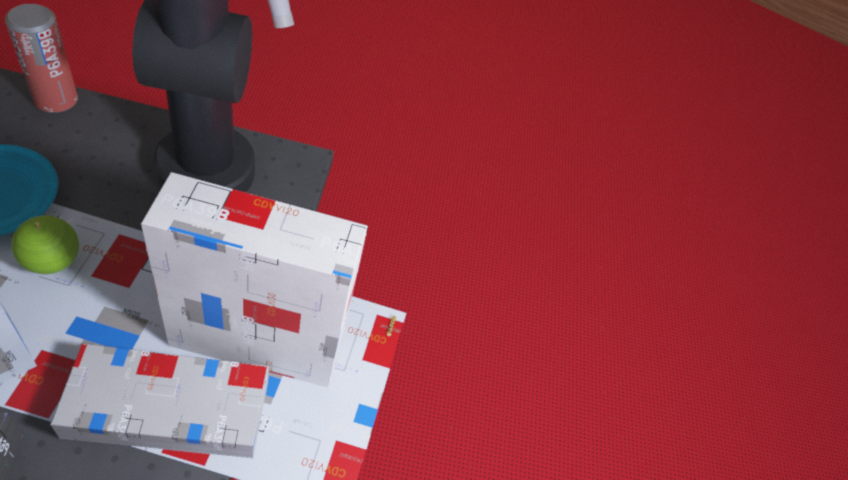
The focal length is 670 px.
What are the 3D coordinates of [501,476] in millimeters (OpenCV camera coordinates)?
(155, 474, 1343)

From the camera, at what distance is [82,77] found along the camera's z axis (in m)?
1.741

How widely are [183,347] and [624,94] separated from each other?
1.799m

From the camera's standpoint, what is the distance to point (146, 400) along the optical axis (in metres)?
0.647

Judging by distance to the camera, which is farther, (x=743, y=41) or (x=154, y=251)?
(x=743, y=41)

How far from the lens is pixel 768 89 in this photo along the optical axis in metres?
2.342

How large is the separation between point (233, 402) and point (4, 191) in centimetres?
39.7

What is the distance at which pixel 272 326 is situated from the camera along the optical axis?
645mm

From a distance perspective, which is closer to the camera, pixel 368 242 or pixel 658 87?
pixel 368 242

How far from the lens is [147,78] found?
0.692 m

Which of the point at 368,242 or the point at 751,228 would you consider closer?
the point at 368,242

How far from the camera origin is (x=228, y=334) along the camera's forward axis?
0.675 m

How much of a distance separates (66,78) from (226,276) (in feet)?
1.483

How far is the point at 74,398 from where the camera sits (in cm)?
63.5

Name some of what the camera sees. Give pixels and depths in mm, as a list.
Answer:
- box (162, 401): 650 mm

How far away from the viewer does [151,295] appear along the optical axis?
75.4cm

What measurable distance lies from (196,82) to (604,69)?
1.786 meters

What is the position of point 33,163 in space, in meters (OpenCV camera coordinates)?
(-0.472, -0.093, 0.810)
